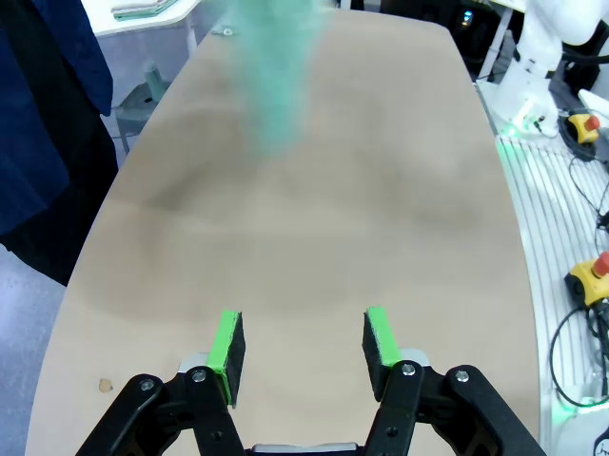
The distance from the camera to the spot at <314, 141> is 50.3 cm.
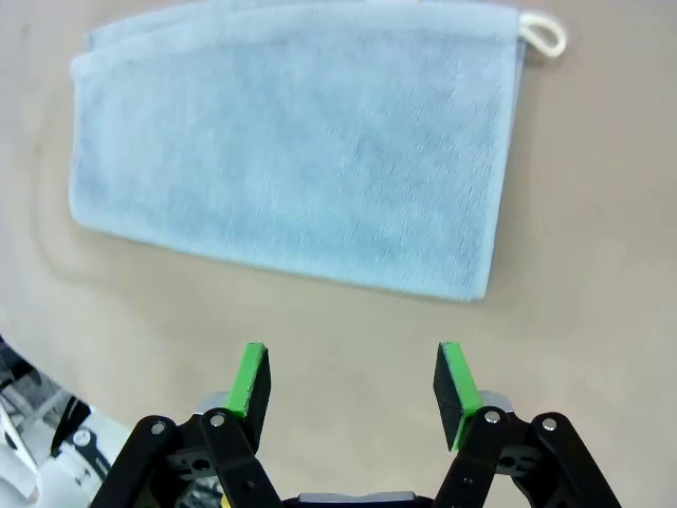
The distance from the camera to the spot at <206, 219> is 26.8 cm.
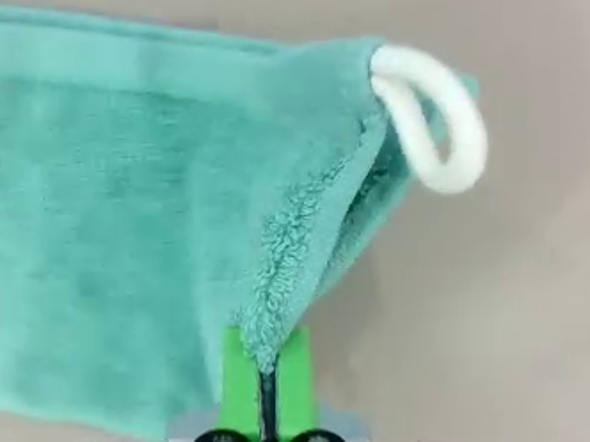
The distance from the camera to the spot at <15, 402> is 26.7 cm.
